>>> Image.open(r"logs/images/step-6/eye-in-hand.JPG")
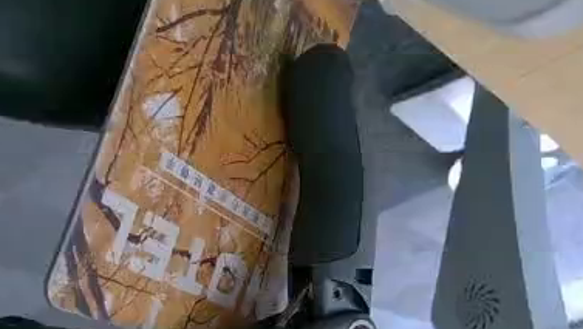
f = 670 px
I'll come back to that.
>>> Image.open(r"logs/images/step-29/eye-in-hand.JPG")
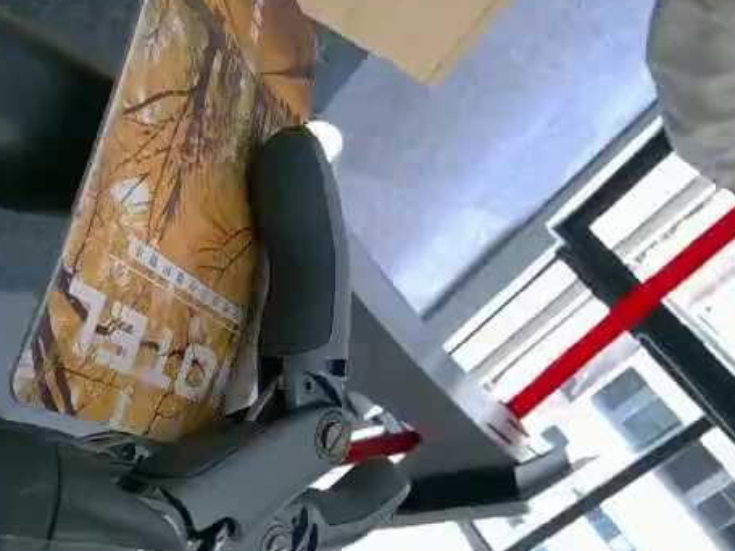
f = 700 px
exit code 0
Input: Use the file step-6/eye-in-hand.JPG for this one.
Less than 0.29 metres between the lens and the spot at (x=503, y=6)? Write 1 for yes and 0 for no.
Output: 1
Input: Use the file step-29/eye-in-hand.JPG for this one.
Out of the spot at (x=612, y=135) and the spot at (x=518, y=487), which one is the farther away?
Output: spot at (x=612, y=135)
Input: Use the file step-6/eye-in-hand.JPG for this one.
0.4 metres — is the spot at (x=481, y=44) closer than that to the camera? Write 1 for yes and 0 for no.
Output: 1
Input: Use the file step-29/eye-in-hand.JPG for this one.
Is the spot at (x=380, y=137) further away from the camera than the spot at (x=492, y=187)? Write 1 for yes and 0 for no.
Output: 0
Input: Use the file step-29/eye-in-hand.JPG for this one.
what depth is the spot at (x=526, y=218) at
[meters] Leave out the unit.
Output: 3.57
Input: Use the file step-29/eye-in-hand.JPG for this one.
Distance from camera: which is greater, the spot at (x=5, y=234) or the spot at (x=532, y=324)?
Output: spot at (x=532, y=324)
